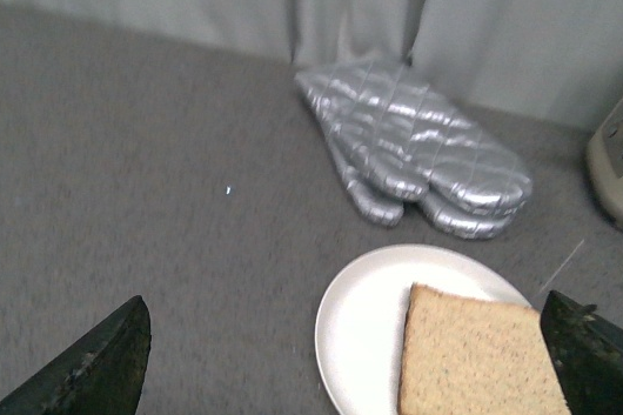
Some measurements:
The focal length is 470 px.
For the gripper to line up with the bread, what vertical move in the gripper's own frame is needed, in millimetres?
down 195
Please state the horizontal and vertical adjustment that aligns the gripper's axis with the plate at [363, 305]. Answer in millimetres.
right 45; down 183
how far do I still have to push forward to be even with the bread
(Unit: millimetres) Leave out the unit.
156
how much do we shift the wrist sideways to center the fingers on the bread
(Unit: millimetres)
right 121
